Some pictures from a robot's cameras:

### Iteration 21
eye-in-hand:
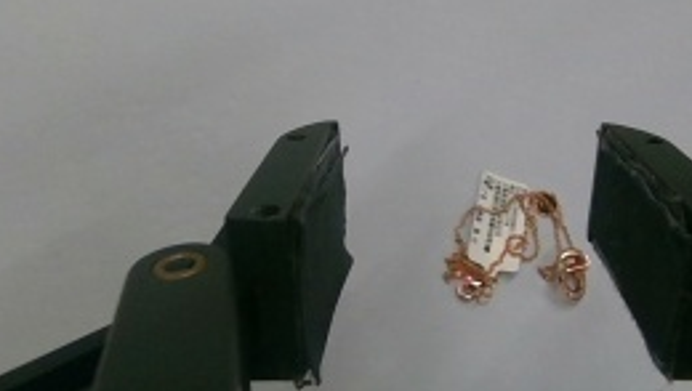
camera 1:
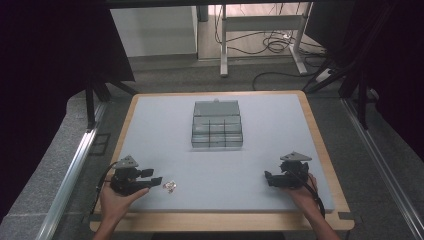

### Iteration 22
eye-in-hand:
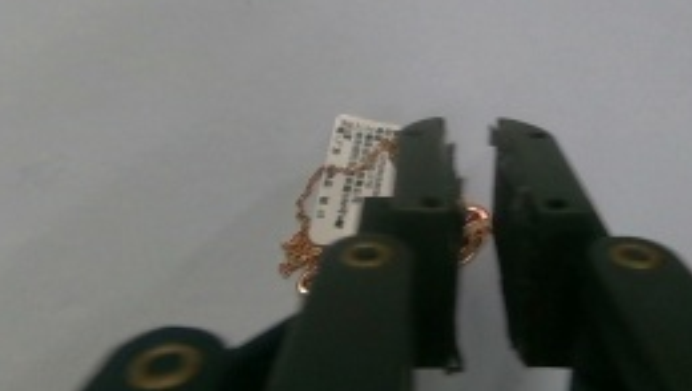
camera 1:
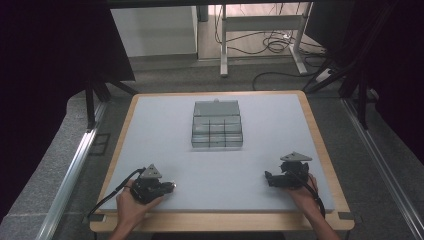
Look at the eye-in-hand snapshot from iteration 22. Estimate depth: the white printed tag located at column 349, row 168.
0.126 m.
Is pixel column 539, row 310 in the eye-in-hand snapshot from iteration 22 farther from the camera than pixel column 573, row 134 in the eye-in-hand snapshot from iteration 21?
No.
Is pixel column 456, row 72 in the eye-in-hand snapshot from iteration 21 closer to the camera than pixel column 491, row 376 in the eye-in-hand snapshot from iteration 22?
No.
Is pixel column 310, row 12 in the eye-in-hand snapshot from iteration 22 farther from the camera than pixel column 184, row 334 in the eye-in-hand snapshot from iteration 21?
Yes.
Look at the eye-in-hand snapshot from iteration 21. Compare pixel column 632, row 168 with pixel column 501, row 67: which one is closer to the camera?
Pixel column 632, row 168.
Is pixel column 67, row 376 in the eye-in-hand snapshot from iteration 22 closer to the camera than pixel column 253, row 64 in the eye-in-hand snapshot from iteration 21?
Yes.
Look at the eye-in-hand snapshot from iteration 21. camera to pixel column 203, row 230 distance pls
0.154 m.
